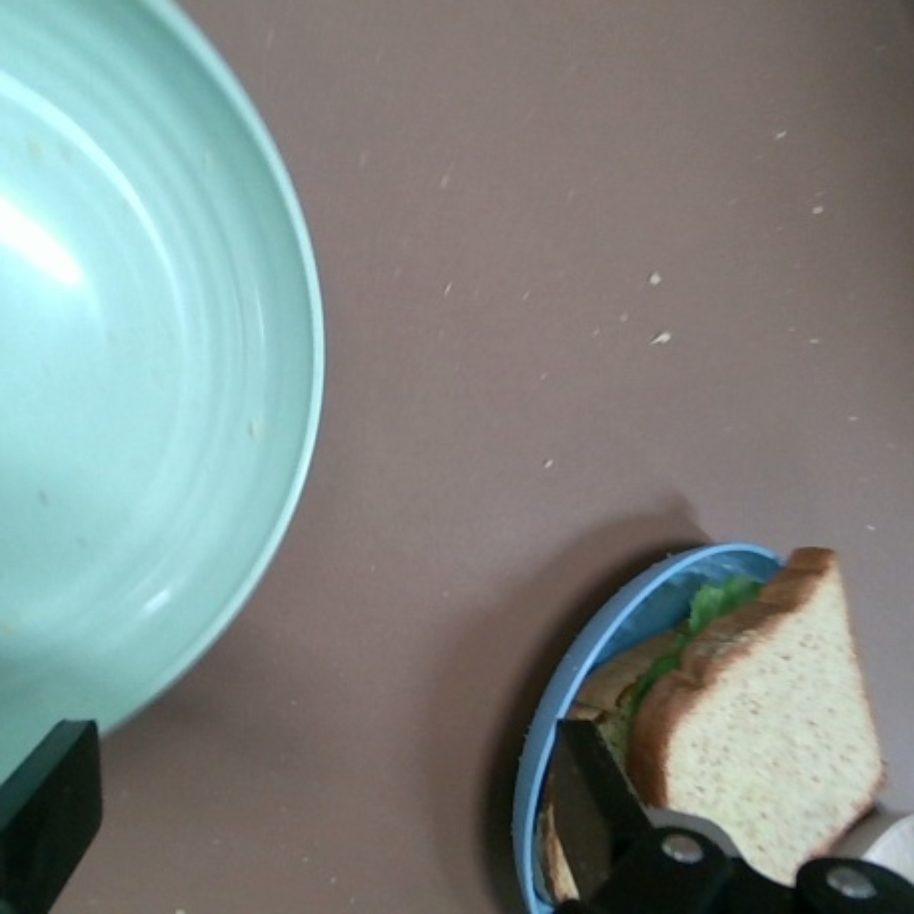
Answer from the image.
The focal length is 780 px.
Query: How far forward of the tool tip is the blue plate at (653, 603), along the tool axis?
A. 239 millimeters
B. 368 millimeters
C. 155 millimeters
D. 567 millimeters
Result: C
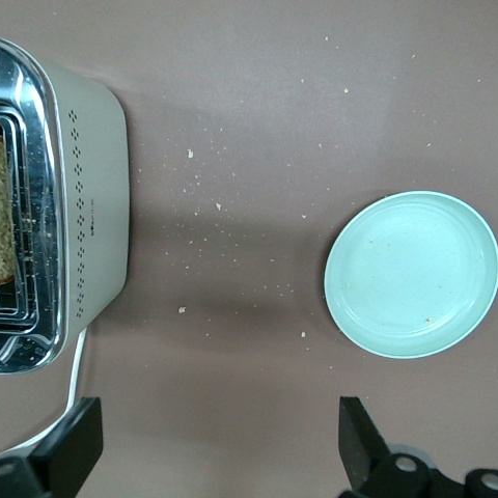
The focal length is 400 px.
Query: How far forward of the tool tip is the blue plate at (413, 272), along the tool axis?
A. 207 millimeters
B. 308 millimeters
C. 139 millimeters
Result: B
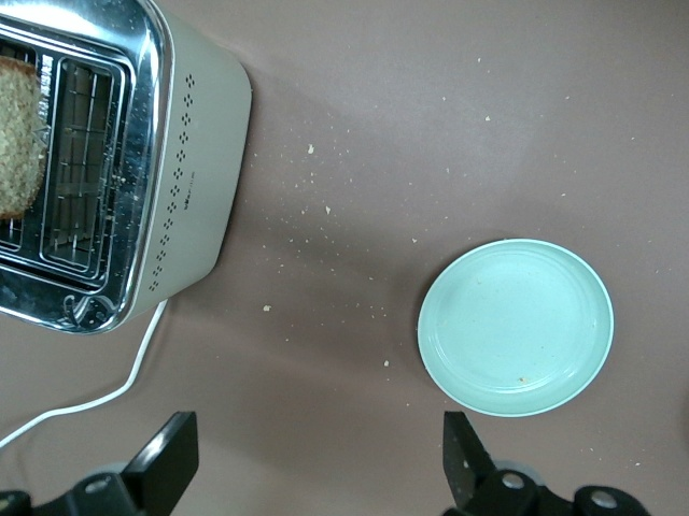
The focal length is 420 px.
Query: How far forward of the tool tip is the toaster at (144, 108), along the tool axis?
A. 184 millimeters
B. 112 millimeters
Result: B
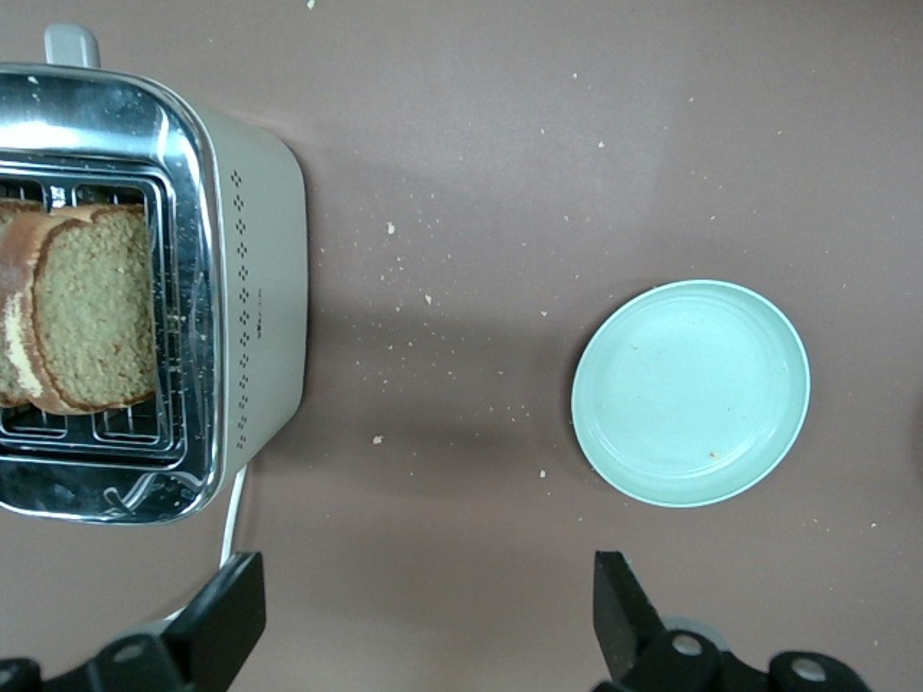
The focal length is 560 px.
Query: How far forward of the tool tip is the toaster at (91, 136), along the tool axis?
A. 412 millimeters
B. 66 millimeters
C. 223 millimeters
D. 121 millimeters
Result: D
